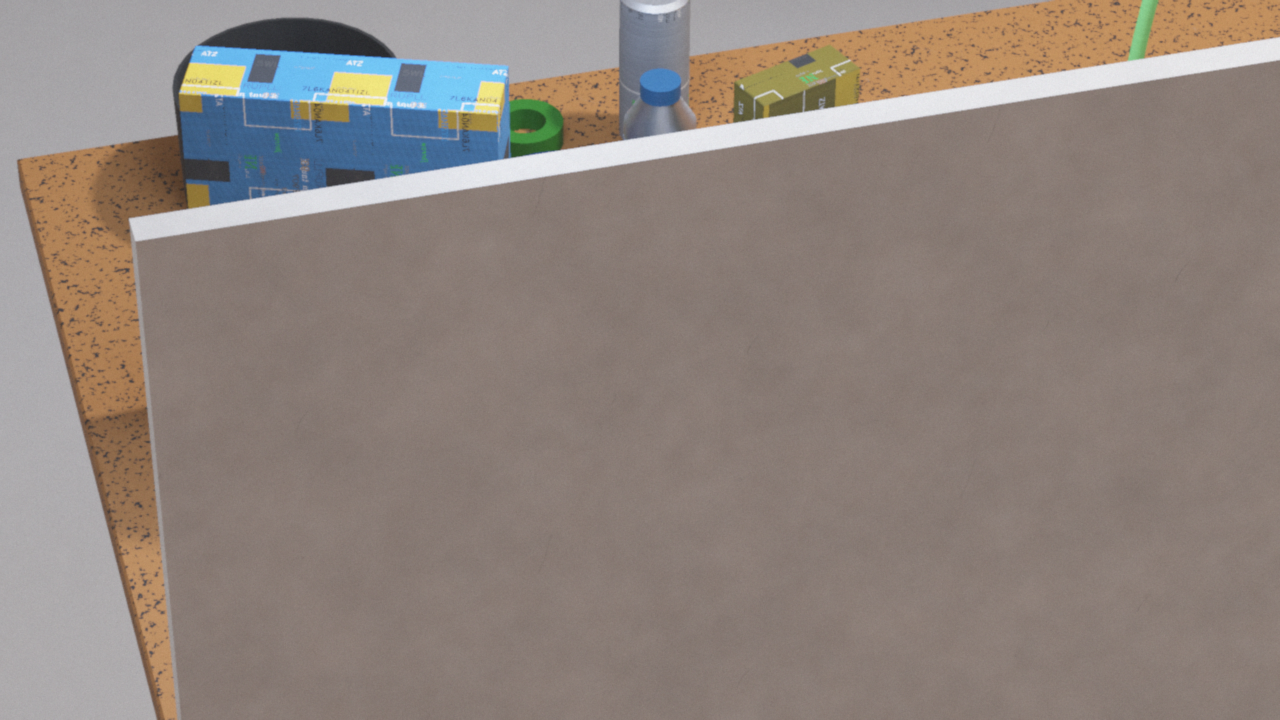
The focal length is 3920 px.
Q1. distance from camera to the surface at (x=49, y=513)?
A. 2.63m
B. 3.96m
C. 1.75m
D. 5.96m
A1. B

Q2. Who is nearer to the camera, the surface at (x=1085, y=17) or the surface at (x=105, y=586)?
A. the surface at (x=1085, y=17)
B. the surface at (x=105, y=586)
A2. A

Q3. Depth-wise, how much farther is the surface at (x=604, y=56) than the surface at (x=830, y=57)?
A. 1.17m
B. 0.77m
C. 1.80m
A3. C

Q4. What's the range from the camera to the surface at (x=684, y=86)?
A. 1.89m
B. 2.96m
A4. B

